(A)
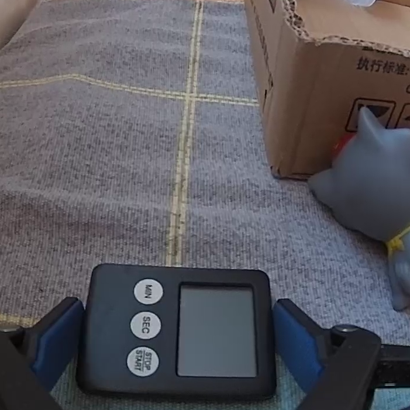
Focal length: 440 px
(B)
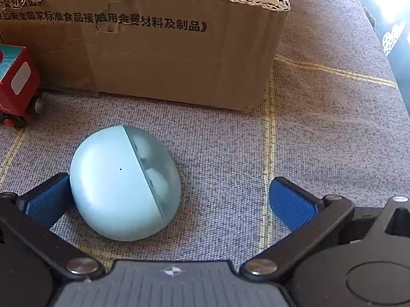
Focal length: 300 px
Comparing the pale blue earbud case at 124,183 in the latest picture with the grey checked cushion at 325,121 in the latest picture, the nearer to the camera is the pale blue earbud case.
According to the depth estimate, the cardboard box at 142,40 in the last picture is 143 millimetres from the camera.
